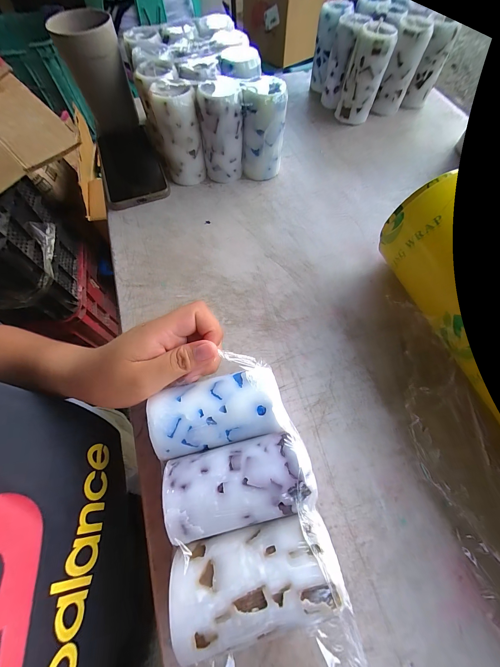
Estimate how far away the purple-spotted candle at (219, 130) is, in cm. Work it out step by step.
Edge pixels: (217, 77), (227, 183)
Actual size: about 13.1 cm
Size in the image = sqrt((227 - 217)^2 + (183 - 77)^2) = 106 px
Focal length: about 250 px
Depth = focal length * actual size / size in the image = 250 * 13.1 / 106 = 30.9 cm
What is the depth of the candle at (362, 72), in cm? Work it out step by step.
Edge pixels: (382, 21), (348, 124)
Actual size: about 16.5 cm
Size in the image = sqrt((382 - 348)^2 + (124 - 21)^2) = 108 px
Depth = focal length * actual size / size in the image = 250 * 16.5 / 108 = 38.2 cm
